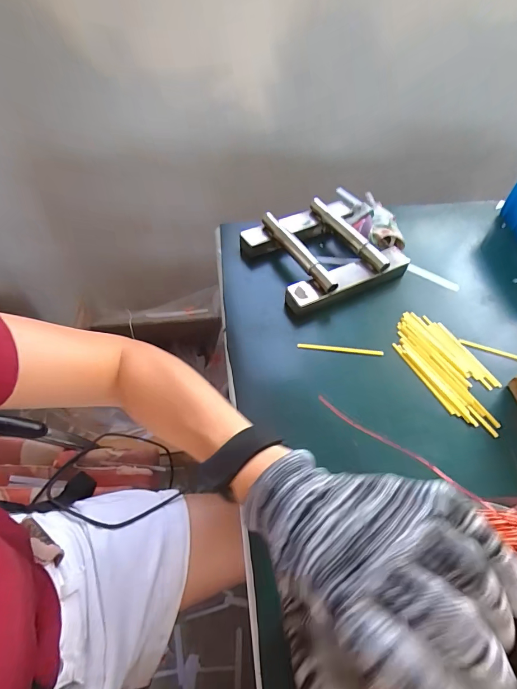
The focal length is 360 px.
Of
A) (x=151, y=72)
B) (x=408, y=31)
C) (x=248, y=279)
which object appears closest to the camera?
(x=248, y=279)

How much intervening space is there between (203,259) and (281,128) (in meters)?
0.461

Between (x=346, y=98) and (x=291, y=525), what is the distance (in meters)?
1.215

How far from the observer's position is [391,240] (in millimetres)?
559

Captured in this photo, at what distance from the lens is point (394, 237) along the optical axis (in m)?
0.557

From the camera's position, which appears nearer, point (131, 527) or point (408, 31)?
point (131, 527)

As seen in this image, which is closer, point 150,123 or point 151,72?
point 151,72

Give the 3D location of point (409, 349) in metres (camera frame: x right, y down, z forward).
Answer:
(0.195, 0.006, 0.462)

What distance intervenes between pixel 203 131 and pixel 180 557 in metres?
0.974

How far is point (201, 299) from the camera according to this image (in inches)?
38.03

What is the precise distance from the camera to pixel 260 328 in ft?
1.620

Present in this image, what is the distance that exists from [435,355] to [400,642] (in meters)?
0.382

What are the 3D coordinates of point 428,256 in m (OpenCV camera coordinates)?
(0.341, -0.177, 0.721)

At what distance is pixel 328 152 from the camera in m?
1.223

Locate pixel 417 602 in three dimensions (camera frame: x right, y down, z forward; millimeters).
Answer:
(59, 95, 132)

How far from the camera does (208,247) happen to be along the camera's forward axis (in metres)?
1.191

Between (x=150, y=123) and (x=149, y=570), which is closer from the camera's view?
(x=149, y=570)

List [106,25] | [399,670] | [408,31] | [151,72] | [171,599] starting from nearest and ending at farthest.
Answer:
1. [399,670]
2. [171,599]
3. [106,25]
4. [151,72]
5. [408,31]

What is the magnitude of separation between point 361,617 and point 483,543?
0.208 ft

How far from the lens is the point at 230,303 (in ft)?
1.799

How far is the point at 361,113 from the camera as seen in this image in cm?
110.0

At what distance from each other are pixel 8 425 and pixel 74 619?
27.8 centimetres

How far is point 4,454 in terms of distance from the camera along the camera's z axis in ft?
2.028
